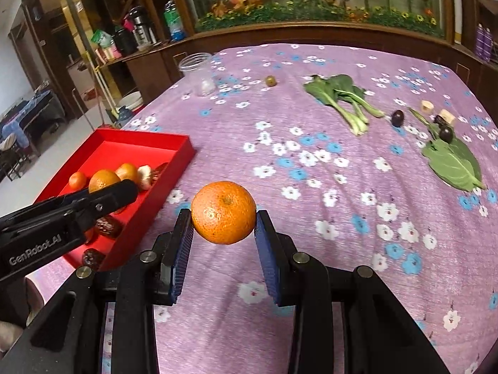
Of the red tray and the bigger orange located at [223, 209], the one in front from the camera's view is the bigger orange.
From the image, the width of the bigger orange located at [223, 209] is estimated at 3 cm.
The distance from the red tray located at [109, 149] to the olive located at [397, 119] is 52 cm.
